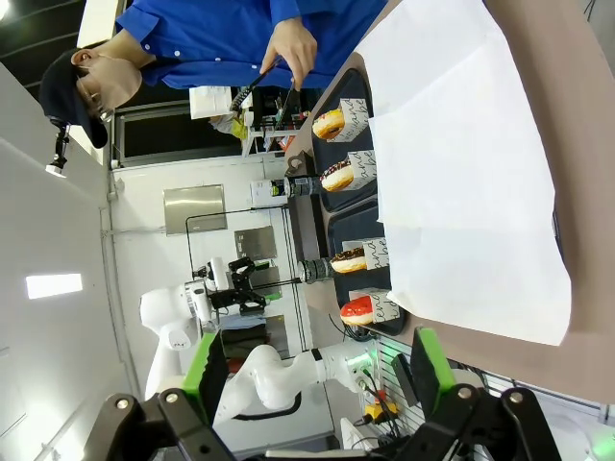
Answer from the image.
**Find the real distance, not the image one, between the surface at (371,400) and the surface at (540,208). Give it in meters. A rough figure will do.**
1.04 meters

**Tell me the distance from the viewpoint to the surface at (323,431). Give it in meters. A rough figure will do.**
2.82 meters

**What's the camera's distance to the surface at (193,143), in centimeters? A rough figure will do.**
379 centimeters

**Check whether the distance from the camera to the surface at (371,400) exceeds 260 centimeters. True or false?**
false

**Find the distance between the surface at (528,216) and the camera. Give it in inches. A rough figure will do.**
12 inches

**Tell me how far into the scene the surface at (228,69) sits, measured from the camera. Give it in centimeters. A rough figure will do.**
74 centimeters

